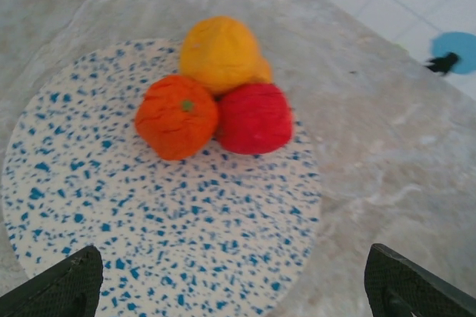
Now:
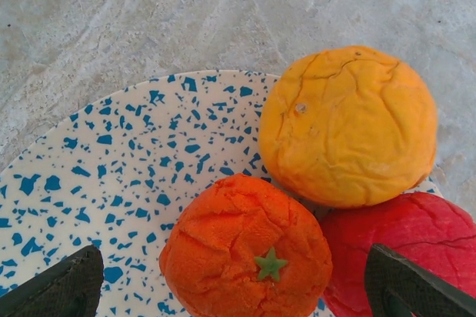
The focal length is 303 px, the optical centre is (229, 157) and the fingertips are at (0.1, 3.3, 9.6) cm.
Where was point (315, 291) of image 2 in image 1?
[210, 117]
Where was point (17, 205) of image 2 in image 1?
[49, 107]
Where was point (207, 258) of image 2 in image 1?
[157, 102]
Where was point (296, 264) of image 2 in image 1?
[199, 104]
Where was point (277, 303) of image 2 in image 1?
[192, 120]
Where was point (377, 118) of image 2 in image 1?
[227, 41]
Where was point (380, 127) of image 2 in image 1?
[229, 44]
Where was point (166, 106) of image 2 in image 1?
[127, 58]
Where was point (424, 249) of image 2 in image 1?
[256, 96]
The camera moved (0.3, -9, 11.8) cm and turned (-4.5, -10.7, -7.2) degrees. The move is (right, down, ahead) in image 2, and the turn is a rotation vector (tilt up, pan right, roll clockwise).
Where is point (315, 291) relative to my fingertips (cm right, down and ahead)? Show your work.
Match in image 1: (210, 117)
Lens distortion: small
Without the rotation = (210, 117) rotated by (4.5, 10.7, 7.2) degrees = (274, 94)
Shift in y = 94 - 291 = -197 px
Pixels from centre = 94 - 157 = -63 px
Depth = (focal length · move down - pixels from centre · move ahead) / shift = (303 · (-9) - (-63) · 11.8) / (-197) = (-2727 - (-743.4)) / (-197) = -1983.6 / (-197) = 10.1 cm
Right of the camera = (x - centre x) · depth / focal length = (315 - 229) · 10.1 / 303 = 2.9 cm
Down from the camera = (y - centre y) · depth / focal length = (291 - 157) · 10.1 / 303 = 4.5 cm
Offset = (right, down, depth) - fingertips = (2.9, 4.5, 10.1) - (0.1, 3.3, 9.6) = (2.8, 1.2, 0.5) cm
Between the fingers? maybe
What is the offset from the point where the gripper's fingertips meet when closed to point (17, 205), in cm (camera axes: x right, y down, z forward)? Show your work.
Match in image 1: (49, 107)
Lens distortion: small
Without the rotation = (49, 107) rotated by (4.5, 10.7, 7.2) degrees = (124, 70)
Shift in y = 70 - 205 = -135 px
Pixels from centre = 70 - 157 = -87 px
Depth = (focal length · move down - pixels from centre · move ahead) / shift = (303 · (-9) - (-87) · 11.8) / (-135) = (-2727 - (-1026.6)) / (-135) = -1700.4 / (-135) = 12.6 cm
Right of the camera ≈ -9.0 cm
Down from the camera ≈ 2.0 cm
Offset = (right, down, depth) - fingertips = (-9.0, 2.0, 12.6) - (0.1, 3.3, 9.6) = (-9.1, -1.3, 3.0) cm
Between the fingers? no
